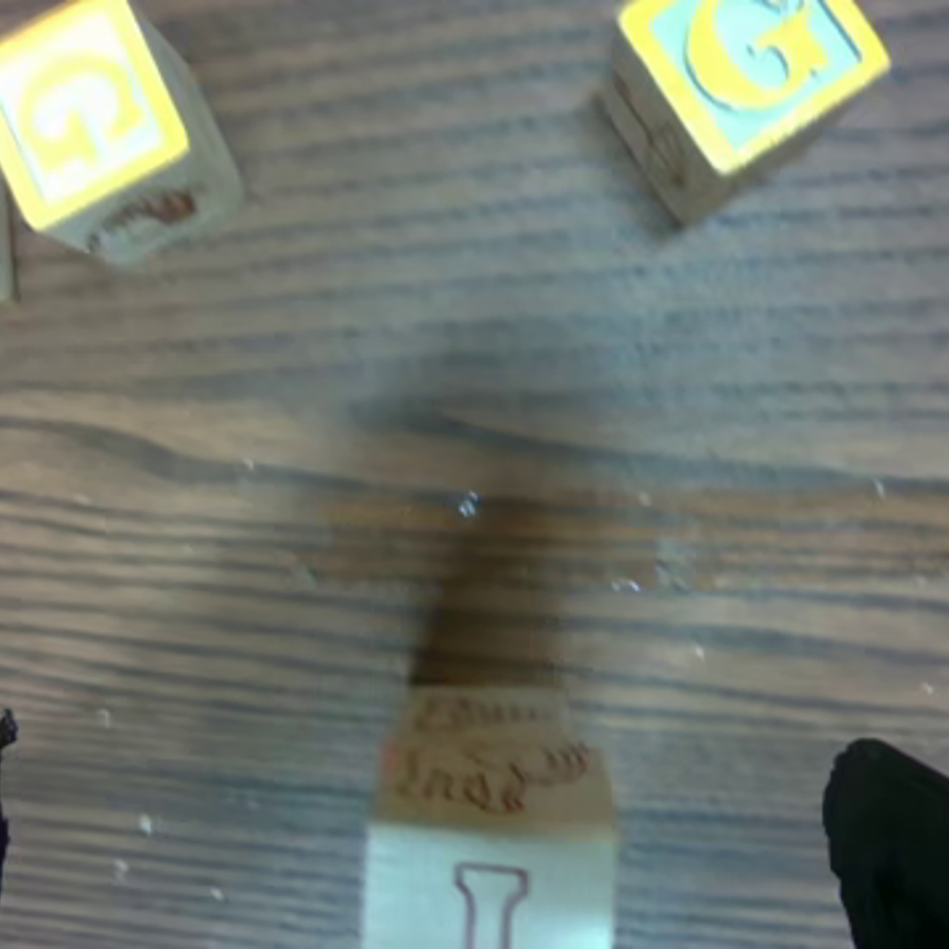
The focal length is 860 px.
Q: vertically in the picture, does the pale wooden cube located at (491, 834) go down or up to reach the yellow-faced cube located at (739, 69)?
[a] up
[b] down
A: [a]
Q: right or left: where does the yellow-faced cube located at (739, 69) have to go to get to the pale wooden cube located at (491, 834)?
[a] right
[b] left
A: [b]
